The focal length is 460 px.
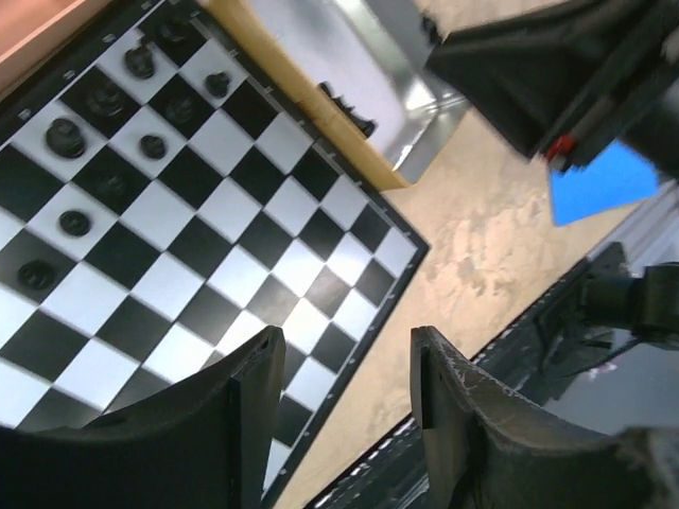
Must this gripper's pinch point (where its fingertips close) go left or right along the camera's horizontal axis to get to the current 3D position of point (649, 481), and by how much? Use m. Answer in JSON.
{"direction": "right", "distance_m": 0.017}

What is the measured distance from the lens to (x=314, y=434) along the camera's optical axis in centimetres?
35.0

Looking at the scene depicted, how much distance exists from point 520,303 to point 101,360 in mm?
406

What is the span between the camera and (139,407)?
83mm

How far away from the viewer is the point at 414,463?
1.356 ft

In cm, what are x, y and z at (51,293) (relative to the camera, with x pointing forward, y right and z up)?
(26.3, -15.8, -2.1)

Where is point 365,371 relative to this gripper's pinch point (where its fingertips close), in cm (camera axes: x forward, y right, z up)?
(24.2, 1.8, -7.4)

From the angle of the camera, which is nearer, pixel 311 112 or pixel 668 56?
pixel 668 56

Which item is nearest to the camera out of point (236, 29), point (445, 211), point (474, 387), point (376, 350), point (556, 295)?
point (474, 387)

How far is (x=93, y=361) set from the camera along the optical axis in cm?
27.5

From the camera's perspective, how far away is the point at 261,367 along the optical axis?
0.366 ft

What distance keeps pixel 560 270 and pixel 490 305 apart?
12.9 cm

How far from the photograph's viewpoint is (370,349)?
393 millimetres

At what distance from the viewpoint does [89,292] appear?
0.272 metres

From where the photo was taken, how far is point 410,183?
357mm

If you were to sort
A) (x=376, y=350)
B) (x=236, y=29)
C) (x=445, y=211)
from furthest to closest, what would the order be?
1. (x=445, y=211)
2. (x=376, y=350)
3. (x=236, y=29)

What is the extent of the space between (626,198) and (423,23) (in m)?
0.486

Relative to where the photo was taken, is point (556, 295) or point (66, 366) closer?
point (66, 366)

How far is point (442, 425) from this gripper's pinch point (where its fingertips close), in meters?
0.058

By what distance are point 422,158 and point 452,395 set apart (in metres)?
0.312

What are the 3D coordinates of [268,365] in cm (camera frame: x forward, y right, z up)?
(12.0, -1.8, -2.9)

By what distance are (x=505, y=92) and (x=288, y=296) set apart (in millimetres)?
198

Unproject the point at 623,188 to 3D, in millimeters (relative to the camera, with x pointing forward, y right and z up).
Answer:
(581, 382, 89)

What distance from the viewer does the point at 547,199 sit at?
515mm

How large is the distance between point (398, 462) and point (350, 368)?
0.114m

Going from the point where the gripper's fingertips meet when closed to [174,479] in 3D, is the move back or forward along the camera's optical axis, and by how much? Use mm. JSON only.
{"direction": "back", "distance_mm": 83}

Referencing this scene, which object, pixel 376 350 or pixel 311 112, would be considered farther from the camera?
pixel 376 350
